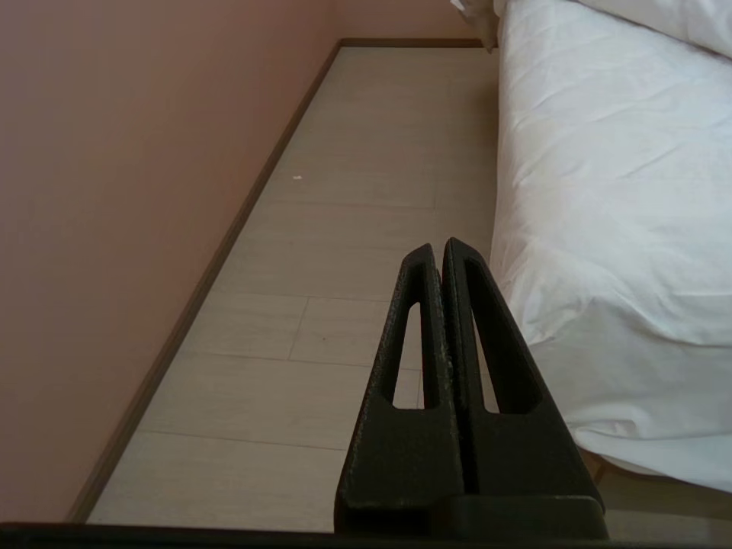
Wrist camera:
Prompt: How far is the pale plank floor @ (334, 229) from where the picture was taken?
Response: Close to 148 cm.

Prompt: Verify: the spot at (386, 272) has smaller depth from the camera than the spot at (593, 440). Yes or no?
Response: No.

Prompt: Need depth of the spot at (289, 126) from the camera.
Response: It's roughly 188 cm from the lens.

Prompt: Out of the spot at (434, 51) and the spot at (362, 226), which one is the farther away?
Response: The spot at (434, 51) is further away.

Prompt: What's the camera depth reading for the spot at (305, 304)?
Response: I'd estimate 126 cm.

